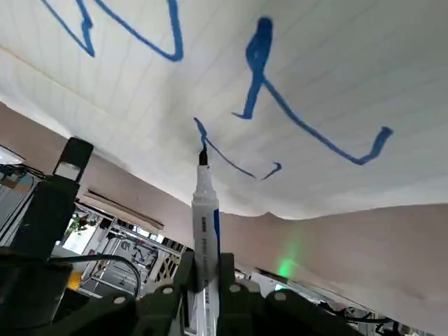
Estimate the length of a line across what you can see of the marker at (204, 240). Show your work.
Real span ≈ 1.2 cm
Endpoints: (194, 241), (219, 240)
Apparent span = √((219 - 194)² + (241 - 240)²) = 25 px
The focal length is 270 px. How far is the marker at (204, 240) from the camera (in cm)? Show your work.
Distance from the camera = focal length · real span / apparent span = 270 · 1.2 / 25 = 13.0 cm
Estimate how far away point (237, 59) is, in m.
0.08
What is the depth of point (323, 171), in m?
0.12
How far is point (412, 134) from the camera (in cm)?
7.9
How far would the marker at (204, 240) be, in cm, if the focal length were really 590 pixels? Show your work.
Distance from the camera = focal length · real span / apparent span = 590 · 1.2 / 25 = 28.3 cm
